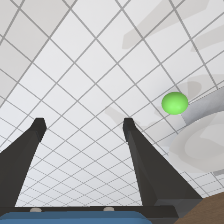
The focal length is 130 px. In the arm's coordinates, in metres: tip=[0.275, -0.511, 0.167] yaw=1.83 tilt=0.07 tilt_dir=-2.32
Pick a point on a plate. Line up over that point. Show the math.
Plate: pixel (211, 143)
Where the gripper would land: (90, 86)
Offset right in the image ≈ 0.269 m
Offset up in the image ≈ -0.128 m
Image right, in the arm's axes = (cos(yaw), sin(yaw)) = (cos(1.83), sin(1.83)) = (-0.256, 0.967)
Image up, in the arm's axes = (-sin(yaw), cos(yaw)) = (-0.967, -0.256)
Move = offset right * image right + offset up * image up = 0.269 * (-0.256, 0.967) + (-0.128) * (-0.967, -0.256) = (0.055, 0.293) m
New position = tip + move = (0.275, -0.511) + (0.055, 0.293) = (0.330, -0.218) m
Distance to move = sqrt(0.055^2 + 0.293^2) = 0.298 m
Lined up before moving (within 0.02 m)? 0.298 >= 0.02, so no
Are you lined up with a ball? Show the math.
Ball: pixel (174, 102)
Where the gripper would land: (90, 86)
Offset right in the image ≈ 0.136 m
Offset up in the image ≈ -0.012 m
Image right, in the arm's axes = (cos(yaw), sin(yaw)) = (cos(1.83), sin(1.83)) = (-0.256, 0.967)
Image up, in the arm's axes = (-sin(yaw), cos(yaw)) = (-0.967, -0.256)
Move = offset right * image right + offset up * image up = 0.136 * (-0.256, 0.967) + (-0.012) * (-0.967, -0.256) = (-0.023, 0.135) m
New position = tip + move = (0.275, -0.511) + (-0.023, 0.135) = (0.252, -0.376) m
Distance to move = sqrt((-0.023)^2 + 0.135^2) = 0.137 m
Lined up (within 0.02 m)? 0.137 >= 0.02, so no
